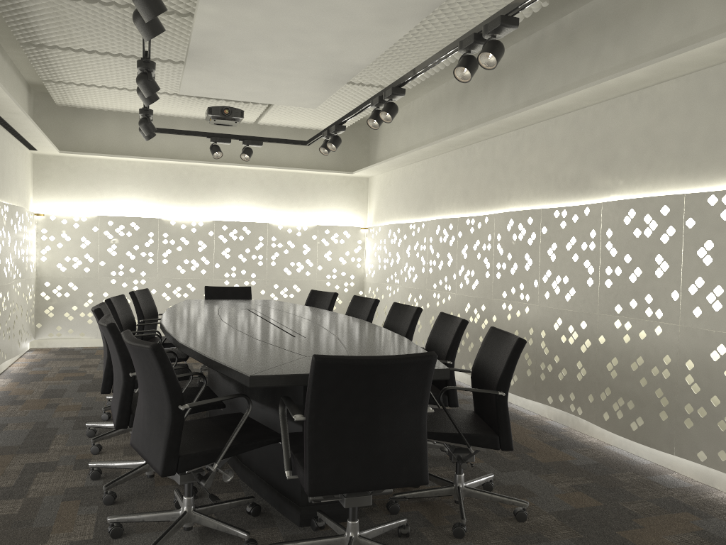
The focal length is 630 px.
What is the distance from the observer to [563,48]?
163 inches

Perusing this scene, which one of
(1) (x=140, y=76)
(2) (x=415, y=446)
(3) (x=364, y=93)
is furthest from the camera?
(3) (x=364, y=93)

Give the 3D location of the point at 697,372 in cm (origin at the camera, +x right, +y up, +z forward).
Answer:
(160, -48, 301)

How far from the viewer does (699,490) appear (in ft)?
9.72

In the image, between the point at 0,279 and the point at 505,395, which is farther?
the point at 0,279

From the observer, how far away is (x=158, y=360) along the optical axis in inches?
80.8

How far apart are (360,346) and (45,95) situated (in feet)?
17.9

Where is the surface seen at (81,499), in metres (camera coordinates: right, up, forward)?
(-1.19, -0.96, 2.65)

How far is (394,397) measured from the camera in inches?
79.1

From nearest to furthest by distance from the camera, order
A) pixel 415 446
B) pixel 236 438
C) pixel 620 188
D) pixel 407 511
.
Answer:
1. pixel 415 446
2. pixel 236 438
3. pixel 407 511
4. pixel 620 188

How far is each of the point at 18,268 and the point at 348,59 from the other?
389 cm

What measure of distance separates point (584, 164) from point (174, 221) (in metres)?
4.55

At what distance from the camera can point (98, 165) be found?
22.1ft

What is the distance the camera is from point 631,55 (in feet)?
11.7

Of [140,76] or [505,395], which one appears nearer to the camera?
[505,395]

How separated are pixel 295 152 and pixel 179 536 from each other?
563cm

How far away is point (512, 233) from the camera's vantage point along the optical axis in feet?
14.9

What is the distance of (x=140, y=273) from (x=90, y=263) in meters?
0.50

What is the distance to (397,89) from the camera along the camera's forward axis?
3726 millimetres

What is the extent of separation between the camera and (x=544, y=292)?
4163 millimetres

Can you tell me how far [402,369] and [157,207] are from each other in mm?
5614

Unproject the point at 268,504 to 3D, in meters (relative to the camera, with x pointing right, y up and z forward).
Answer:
(-0.40, -0.98, 2.66)

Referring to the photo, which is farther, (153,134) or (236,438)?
(153,134)
